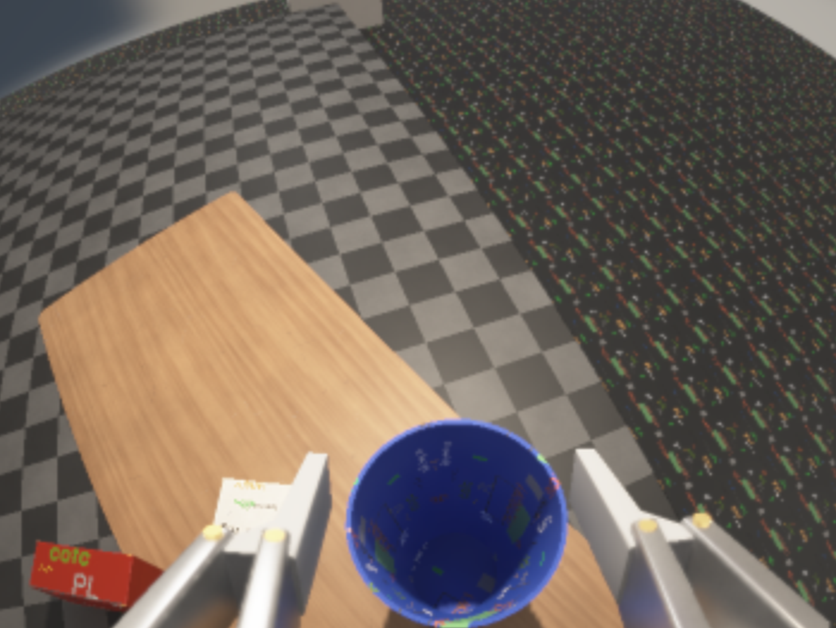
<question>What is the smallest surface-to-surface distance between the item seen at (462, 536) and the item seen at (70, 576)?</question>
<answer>161 millimeters</answer>
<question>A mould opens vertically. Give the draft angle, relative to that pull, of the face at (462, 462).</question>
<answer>7 degrees</answer>
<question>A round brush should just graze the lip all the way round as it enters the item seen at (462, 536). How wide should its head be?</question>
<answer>92 millimeters</answer>
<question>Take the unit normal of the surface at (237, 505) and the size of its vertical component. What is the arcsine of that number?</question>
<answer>90 degrees</answer>
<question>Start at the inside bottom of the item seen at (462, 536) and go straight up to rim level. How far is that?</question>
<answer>127 millimeters</answer>
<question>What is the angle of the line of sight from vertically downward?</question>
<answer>39 degrees</answer>
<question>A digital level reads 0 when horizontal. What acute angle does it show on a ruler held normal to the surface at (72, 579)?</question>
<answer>90 degrees</answer>
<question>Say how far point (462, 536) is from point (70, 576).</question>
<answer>267 millimeters</answer>
